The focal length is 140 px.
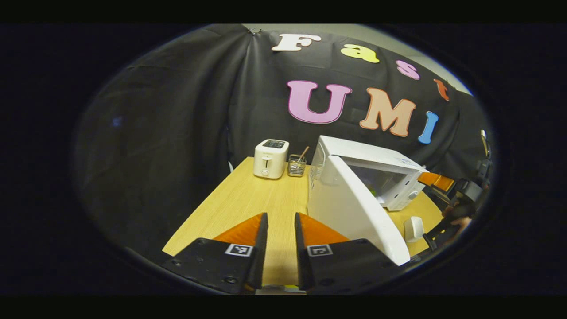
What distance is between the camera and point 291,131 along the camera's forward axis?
2.369ft

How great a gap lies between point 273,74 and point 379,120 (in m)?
0.610

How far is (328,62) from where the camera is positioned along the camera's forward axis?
0.528 m

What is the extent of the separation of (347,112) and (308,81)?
264 mm

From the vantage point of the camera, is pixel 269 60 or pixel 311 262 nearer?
pixel 311 262

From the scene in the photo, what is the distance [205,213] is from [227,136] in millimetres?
541

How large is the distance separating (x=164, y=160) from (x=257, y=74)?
2.104 ft

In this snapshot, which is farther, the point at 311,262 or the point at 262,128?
the point at 262,128

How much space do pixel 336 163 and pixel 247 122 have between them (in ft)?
1.897

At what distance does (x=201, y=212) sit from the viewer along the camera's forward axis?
1.060 feet

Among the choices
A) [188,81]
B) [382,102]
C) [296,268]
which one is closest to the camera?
[296,268]

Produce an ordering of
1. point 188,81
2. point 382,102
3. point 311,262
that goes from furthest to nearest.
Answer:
point 382,102 → point 188,81 → point 311,262

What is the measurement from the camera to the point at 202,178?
0.613m

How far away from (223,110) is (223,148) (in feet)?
0.771

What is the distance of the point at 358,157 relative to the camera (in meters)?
0.333

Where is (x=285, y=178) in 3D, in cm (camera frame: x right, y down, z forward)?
(0.9, 8.2, 61.2)

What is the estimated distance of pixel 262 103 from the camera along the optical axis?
2.192ft

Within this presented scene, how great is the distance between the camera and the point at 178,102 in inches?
14.71

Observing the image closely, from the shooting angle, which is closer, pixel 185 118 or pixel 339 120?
pixel 185 118

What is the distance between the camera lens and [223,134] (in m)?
0.708

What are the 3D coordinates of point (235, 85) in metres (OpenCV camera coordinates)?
(-0.261, -0.471, 0.631)

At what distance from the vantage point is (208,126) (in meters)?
0.578

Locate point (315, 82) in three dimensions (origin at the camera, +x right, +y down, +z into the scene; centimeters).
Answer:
(15.6, -44.6, 58.4)
